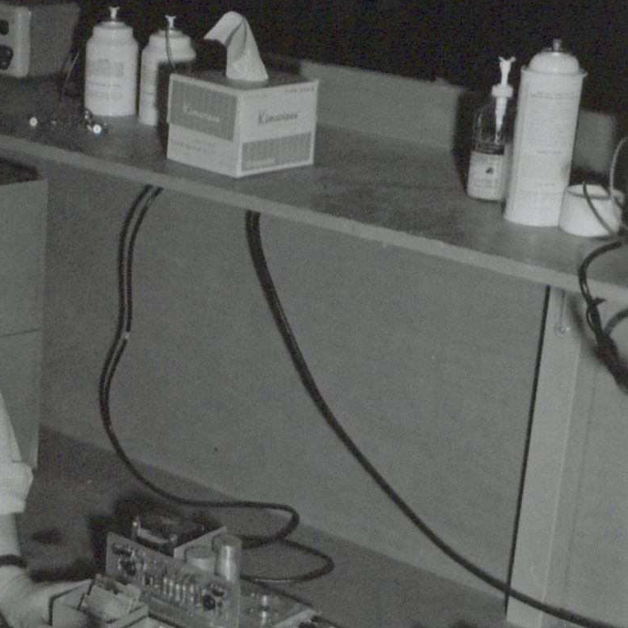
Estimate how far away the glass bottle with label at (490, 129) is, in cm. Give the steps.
Endpoints: (501, 57), (484, 201)
Actual size ~ 15.4 cm
Size in pixels = sqrt((501 - 484)**2 + (201 - 57)**2) = 145 px
Focal length ~ 3030 px
Distance from the camera = focal length * actual size / size in pixels = 3030 * 15.4 / 145 = 321.8 cm
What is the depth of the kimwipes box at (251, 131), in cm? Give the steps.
Endpoints: (166, 124), (317, 124)
Actual size ~ 16.6 cm
Size in pixels = 317 - 166 = 151 px
Distance from the camera = focal length * actual size / size in pixels = 3030 * 16.6 / 151 = 333.1 cm
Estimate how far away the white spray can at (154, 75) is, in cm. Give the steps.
Endpoints: (184, 33), (138, 121)
Actual size ~ 11.7 cm
Size in pixels = sqrt((184 - 138)**2 + (121 - 33)**2) = 99 px
Distance from the camera = focal length * actual size / size in pixels = 3030 * 11.7 / 99 = 358.1 cm
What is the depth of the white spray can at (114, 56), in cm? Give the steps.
Endpoints: (114, 6), (109, 118)
Actual size ~ 13.2 cm
Size in pixels = sqrt((114 - 109)**2 + (118 - 6)**2) = 112 px
Distance from the camera = focal length * actual size / size in pixels = 3030 * 13.2 / 112 = 357.1 cm
